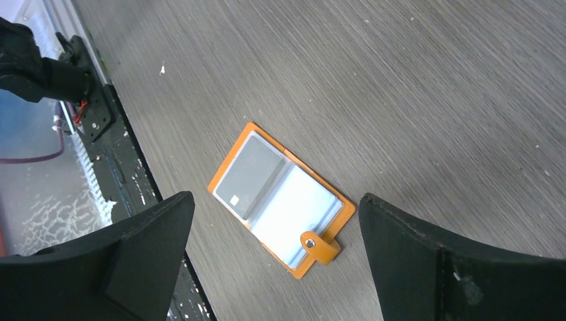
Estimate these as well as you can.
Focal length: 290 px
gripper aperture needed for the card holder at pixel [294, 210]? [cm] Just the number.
9.8
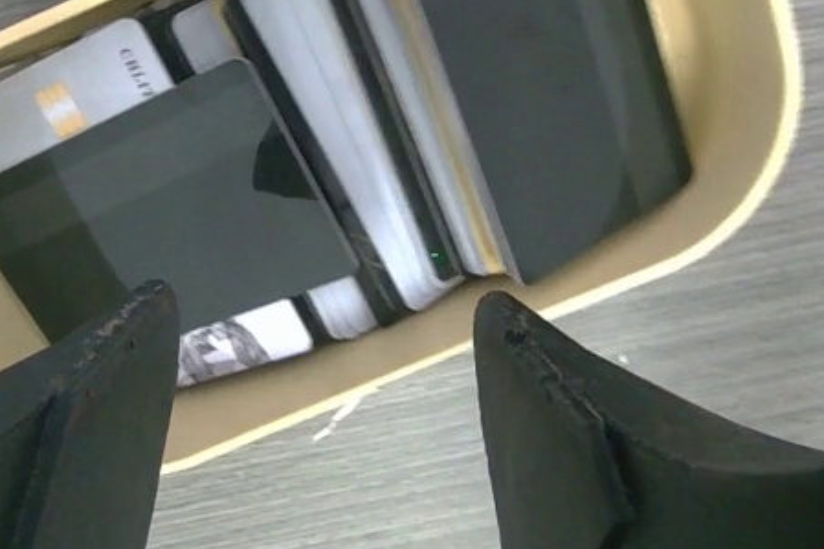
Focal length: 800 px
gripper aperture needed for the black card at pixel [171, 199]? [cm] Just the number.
5.2
